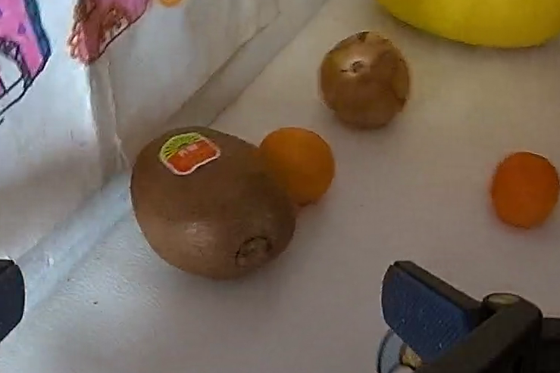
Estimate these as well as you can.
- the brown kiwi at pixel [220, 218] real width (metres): 0.049
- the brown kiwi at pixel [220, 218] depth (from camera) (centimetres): 18.4
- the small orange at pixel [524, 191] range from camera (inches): 8.1
